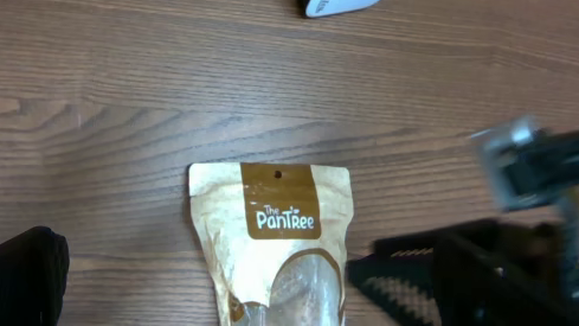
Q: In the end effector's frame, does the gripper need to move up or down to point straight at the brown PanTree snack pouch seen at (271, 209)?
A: Down.
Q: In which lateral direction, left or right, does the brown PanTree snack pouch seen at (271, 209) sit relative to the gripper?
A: Right.
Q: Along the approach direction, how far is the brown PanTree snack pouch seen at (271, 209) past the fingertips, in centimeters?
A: 17.8 centimeters.
